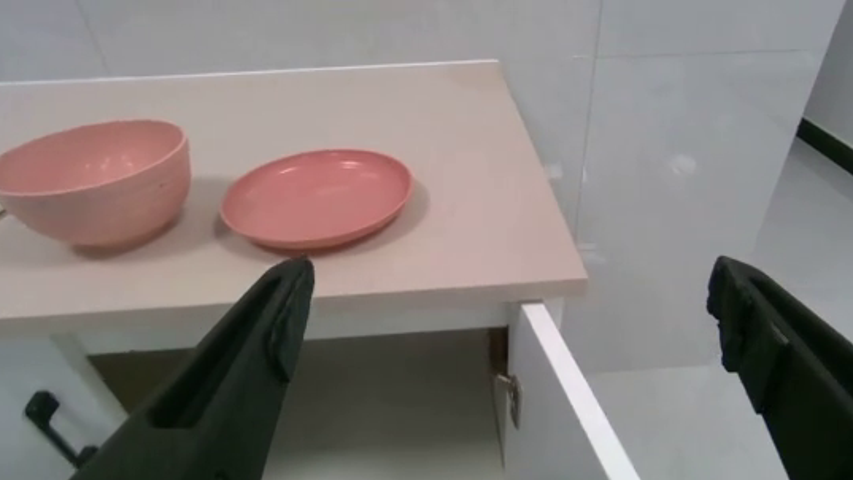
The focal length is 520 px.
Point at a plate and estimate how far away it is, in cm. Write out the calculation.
Position in the image: (316, 199)
Edge pixels: (220, 208), (411, 195)
Span in the image = sqrt((411 - 220)^2 + (208 - 195)^2) = 191 px
True span: about 16.4 cm
Distance = focal length * true span / span in the image = 520 * 16.4 / 191 = 44.6 cm
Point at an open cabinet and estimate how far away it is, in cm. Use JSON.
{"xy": [385, 444], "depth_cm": 68.3}
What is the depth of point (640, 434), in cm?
112.9
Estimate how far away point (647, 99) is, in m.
0.92
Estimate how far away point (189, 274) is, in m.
0.39
